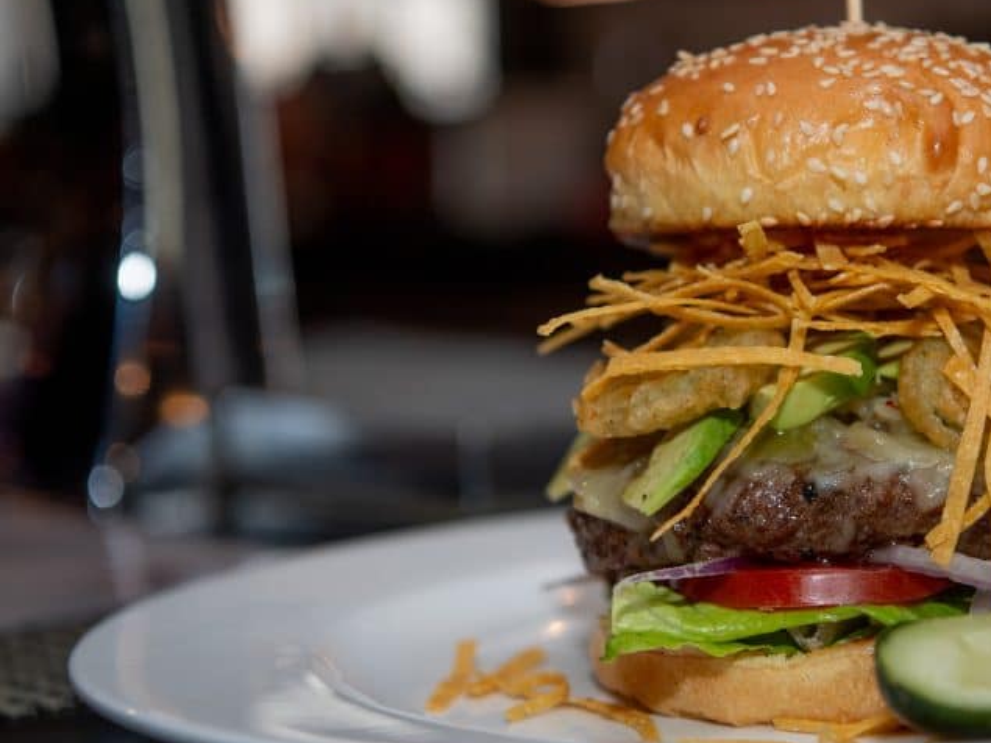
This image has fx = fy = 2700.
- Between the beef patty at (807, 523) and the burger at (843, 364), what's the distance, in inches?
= 1.5
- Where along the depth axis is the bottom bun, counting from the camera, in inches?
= 22.1
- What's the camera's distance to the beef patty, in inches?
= 22.1
